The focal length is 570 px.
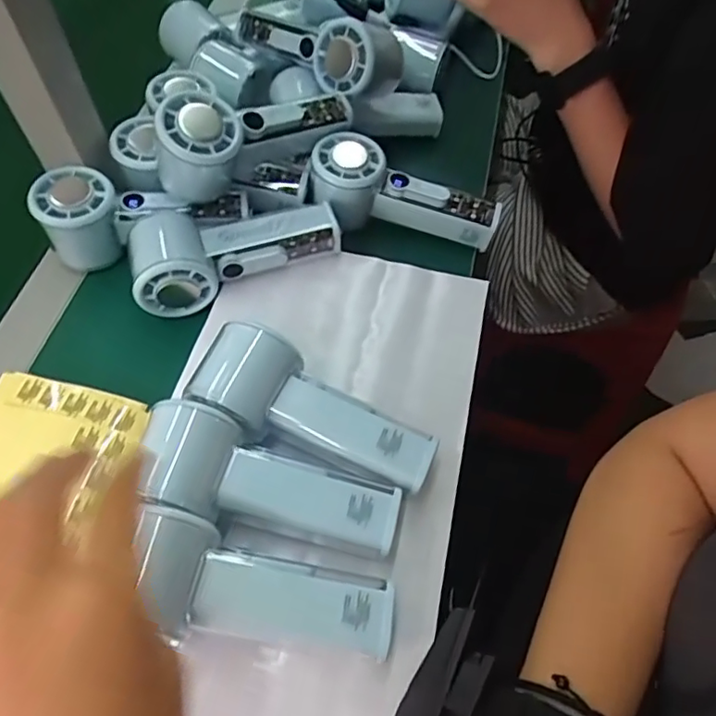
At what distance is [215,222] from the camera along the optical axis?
1.429 feet

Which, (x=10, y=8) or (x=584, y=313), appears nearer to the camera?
(x=10, y=8)

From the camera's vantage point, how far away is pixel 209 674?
287 mm

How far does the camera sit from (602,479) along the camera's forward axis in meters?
0.319

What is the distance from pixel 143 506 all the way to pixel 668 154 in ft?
1.974

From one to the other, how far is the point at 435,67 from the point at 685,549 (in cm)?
45.8

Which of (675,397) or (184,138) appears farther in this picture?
(675,397)

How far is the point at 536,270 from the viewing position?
71.1 cm

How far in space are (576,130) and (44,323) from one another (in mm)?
502

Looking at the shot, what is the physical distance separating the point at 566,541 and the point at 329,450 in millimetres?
141

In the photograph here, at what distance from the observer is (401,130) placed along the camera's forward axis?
0.527 metres

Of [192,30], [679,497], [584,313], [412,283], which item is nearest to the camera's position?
[679,497]

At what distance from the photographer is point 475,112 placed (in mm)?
614

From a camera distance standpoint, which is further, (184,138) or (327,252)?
(327,252)

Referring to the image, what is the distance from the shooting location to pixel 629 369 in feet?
2.894

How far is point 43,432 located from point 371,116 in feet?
1.224

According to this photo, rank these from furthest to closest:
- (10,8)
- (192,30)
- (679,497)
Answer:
(192,30) → (10,8) → (679,497)

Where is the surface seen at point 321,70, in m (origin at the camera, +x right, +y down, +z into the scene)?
(-0.030, -0.235, 0.465)

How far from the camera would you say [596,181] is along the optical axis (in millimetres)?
603

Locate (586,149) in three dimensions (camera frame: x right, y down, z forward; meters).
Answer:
(0.226, -0.207, 0.565)

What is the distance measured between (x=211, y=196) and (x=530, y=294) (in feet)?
1.454

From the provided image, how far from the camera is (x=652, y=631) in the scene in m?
0.276

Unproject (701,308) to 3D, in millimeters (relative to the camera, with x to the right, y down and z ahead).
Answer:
(808, -116, 1337)
